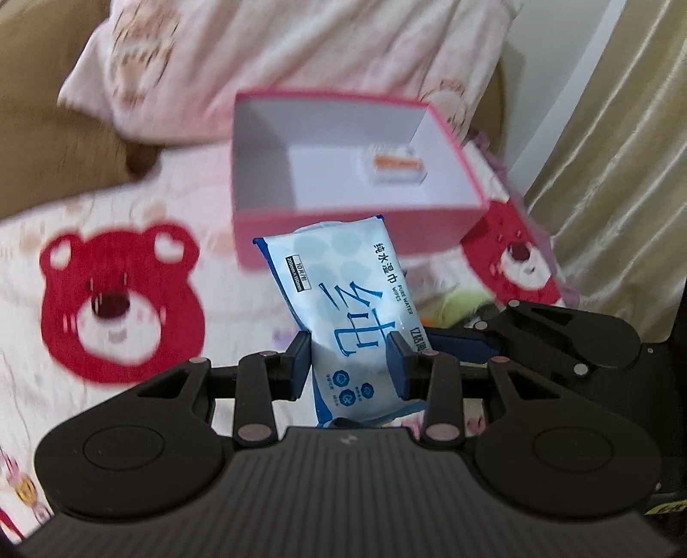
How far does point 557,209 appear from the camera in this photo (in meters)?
0.71

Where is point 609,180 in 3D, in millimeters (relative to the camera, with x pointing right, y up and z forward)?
(634, 213, 569)

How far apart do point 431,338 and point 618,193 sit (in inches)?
29.46

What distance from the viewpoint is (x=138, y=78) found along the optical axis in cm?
28.5

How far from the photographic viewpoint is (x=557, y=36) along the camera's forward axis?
564mm

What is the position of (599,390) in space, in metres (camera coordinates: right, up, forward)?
(0.113, -0.056, 0.104)

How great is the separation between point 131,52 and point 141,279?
0.944 feet

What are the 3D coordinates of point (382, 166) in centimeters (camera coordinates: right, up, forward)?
(4.7, 14.5, 44.2)

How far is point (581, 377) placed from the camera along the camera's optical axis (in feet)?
0.37

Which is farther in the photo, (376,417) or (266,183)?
(266,183)

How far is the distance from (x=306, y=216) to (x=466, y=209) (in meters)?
0.18

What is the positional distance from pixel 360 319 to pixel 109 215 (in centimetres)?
38.6

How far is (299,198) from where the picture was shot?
1.382 feet

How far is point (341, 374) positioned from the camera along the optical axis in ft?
0.48

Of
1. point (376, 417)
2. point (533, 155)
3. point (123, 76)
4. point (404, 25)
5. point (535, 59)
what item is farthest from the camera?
point (533, 155)

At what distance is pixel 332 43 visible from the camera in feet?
1.20

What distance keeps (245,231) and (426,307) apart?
0.23 m

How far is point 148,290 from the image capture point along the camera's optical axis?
316 millimetres

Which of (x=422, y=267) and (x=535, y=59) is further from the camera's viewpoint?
(x=535, y=59)

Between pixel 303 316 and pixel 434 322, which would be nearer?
pixel 303 316

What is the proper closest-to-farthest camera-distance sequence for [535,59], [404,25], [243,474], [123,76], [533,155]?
1. [243,474]
2. [123,76]
3. [404,25]
4. [535,59]
5. [533,155]

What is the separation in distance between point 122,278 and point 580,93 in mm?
1175

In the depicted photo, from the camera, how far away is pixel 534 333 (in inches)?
5.96
